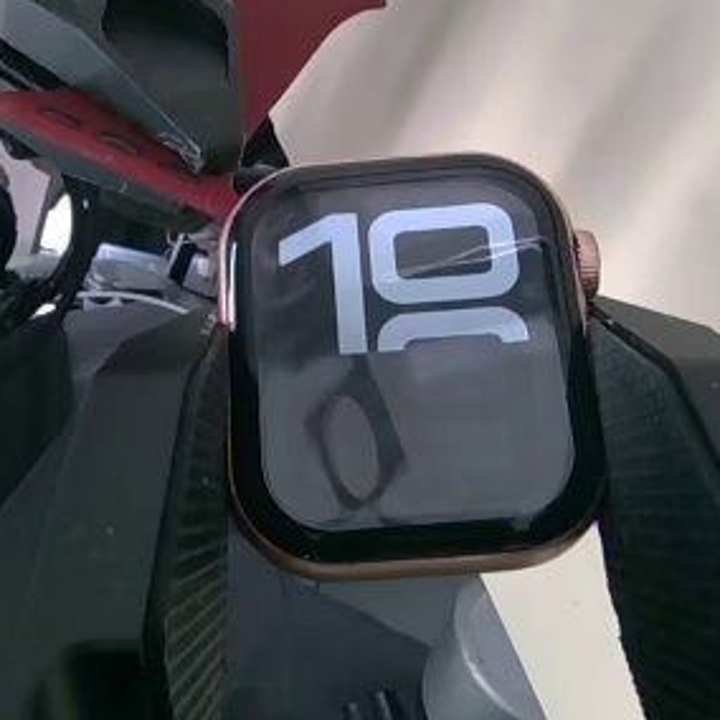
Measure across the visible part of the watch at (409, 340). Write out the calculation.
Physical size ≈ 4.1 cm
Edge pixels: (401, 160), (421, 572)
Size in pixels = sqrt((421 - 401)^2 + (572 - 160)^2) = 412 px
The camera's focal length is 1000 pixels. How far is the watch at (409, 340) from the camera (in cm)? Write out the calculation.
Distance = focal length * physical size / size in pixels = 1000 * 4.1 / 412 = 10.0 cm
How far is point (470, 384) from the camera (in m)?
0.092
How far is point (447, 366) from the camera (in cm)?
9.3
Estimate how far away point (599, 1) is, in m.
0.207
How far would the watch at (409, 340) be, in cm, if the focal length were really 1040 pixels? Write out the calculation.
Distance = focal length * physical size / size in pixels = 1040 * 4.1 / 412 = 10.3 cm
